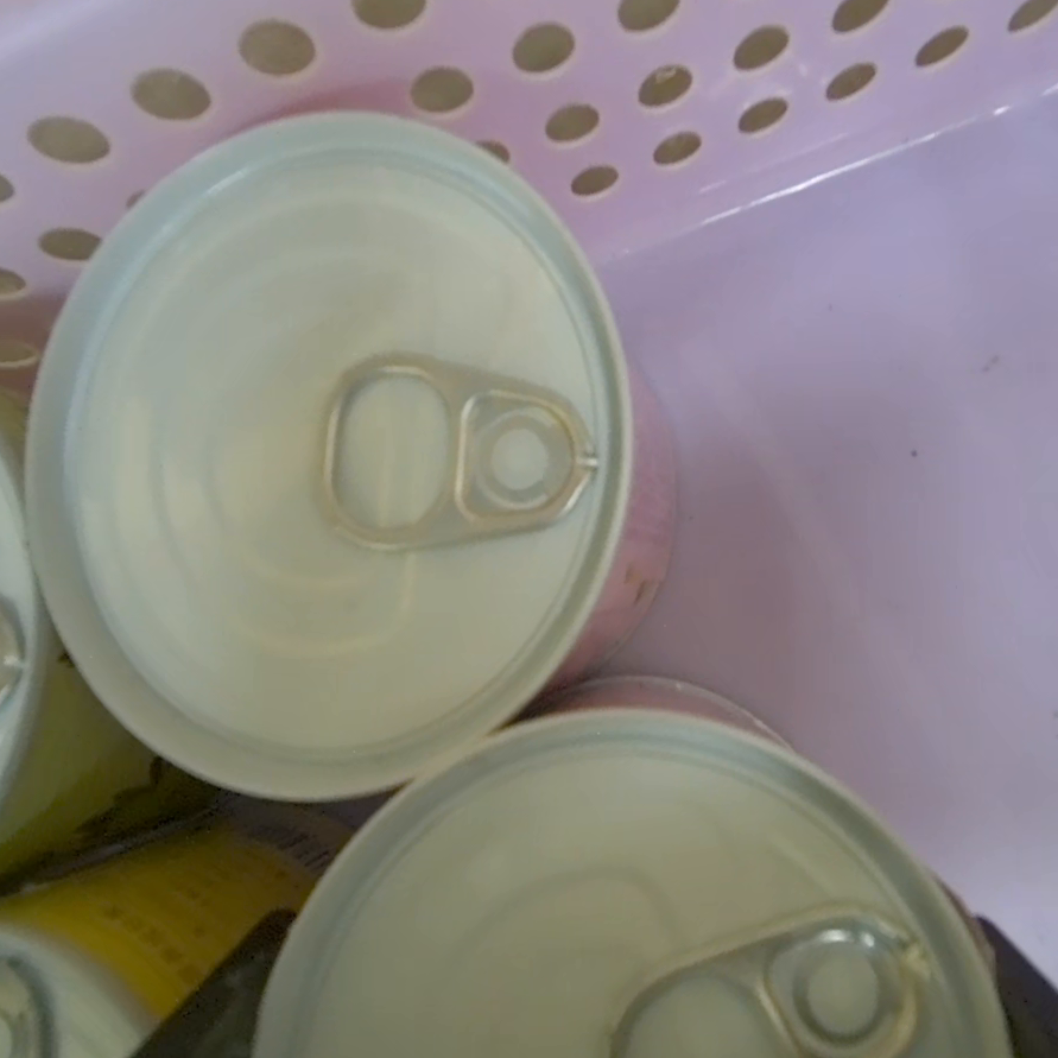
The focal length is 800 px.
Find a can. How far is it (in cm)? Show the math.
Location: (355, 458)
Opposite edges: (60, 633), (595, 278)
Apparent size = √((595 - 60)² + (633 - 278)²) = 642 px
Physical size ≈ 7.5 cm
Distance from the camera = focal length × physical size / apparent size = 800 × 7.5 / 642 = 9.3 cm
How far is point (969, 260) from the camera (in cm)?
14.2
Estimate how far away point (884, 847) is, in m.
0.071
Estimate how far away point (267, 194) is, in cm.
9.9
